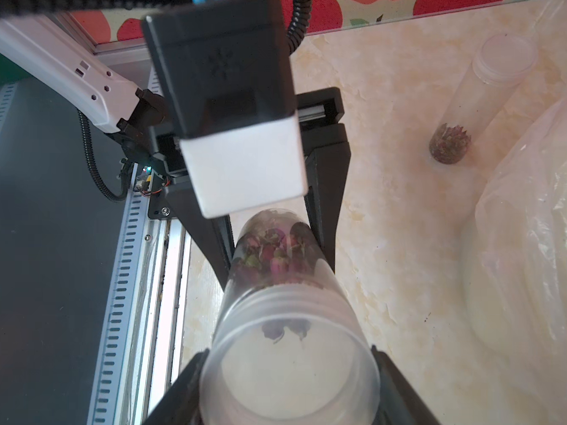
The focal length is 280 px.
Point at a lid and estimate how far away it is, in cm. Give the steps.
Position in the image: (505, 57)
Opposite edges: (500, 84), (509, 33)
Apparent size = √((509 - 500)² + (84 - 33)²) = 52 px
True size ≈ 5.3 cm
Distance = focal length · true size / apparent size = 280 · 5.3 / 52 = 28.5 cm
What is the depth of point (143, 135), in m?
0.384
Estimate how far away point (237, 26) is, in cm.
6.3
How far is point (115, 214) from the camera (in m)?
0.507
